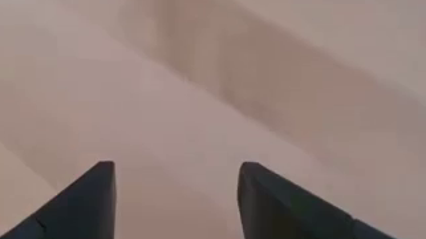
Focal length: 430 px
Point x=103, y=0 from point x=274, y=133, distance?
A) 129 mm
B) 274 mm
A
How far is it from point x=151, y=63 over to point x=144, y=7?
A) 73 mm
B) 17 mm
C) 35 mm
C
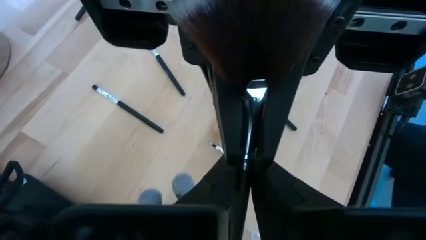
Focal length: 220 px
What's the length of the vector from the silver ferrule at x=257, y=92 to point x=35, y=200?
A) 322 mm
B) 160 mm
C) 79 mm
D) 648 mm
A
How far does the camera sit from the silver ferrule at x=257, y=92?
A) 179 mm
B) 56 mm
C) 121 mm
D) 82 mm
D
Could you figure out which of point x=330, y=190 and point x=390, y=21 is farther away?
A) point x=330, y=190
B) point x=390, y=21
A
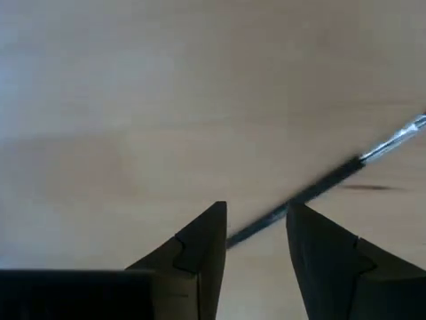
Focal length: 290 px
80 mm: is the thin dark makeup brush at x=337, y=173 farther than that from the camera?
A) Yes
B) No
A
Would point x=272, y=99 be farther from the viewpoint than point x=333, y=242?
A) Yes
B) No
A
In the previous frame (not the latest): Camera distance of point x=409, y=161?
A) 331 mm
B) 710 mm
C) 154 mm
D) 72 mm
A
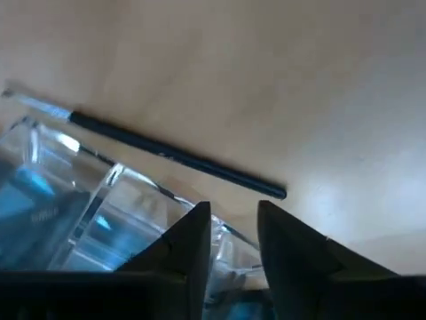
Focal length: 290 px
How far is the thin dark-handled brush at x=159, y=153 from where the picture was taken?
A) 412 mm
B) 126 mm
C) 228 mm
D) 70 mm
B
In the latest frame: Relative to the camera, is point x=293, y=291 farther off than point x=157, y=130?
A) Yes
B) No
B
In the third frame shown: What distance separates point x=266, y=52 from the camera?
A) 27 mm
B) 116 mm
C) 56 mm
B
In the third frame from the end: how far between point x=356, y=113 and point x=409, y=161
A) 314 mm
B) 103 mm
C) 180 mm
B
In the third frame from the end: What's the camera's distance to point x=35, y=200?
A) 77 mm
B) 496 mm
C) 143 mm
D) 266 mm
D
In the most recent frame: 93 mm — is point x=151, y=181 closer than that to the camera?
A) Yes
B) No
B
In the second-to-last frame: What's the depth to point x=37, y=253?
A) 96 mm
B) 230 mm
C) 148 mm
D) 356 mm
B
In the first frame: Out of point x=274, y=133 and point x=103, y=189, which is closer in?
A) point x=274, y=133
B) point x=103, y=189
B
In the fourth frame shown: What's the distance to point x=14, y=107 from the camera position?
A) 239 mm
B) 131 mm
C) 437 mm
B
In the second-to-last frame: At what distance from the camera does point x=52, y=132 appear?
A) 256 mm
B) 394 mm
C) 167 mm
C
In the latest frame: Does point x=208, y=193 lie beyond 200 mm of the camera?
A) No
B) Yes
A
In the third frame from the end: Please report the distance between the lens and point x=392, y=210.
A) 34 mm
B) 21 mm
A
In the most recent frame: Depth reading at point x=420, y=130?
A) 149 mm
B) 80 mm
B
